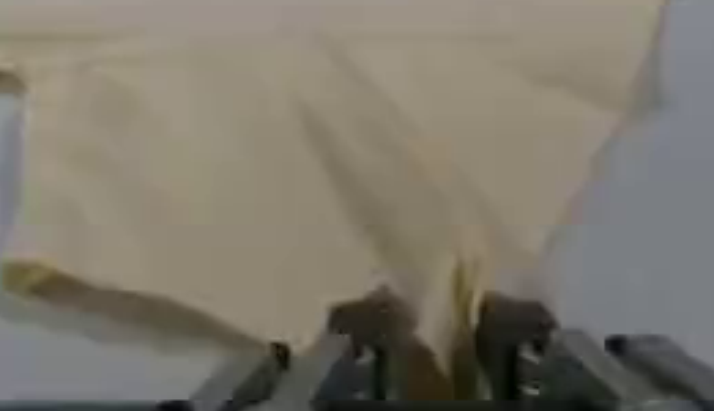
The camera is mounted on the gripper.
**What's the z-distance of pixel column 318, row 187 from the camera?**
The estimated depth of pixel column 318, row 187 from the camera is 27.3 centimetres.

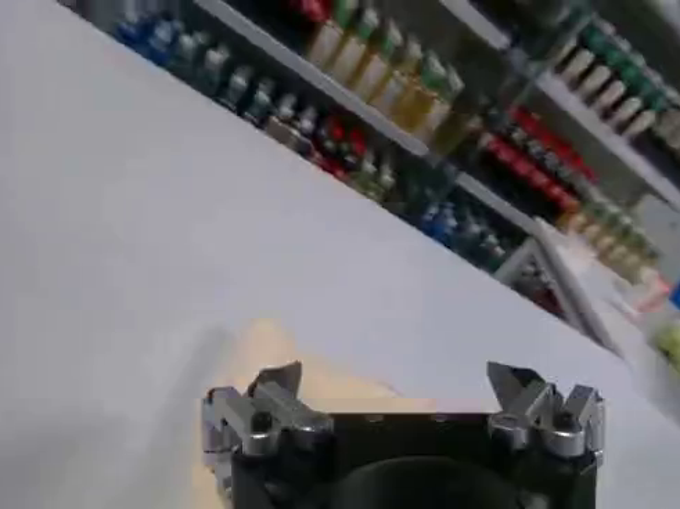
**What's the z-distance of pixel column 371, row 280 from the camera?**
The estimated depth of pixel column 371, row 280 from the camera is 47.5 centimetres.

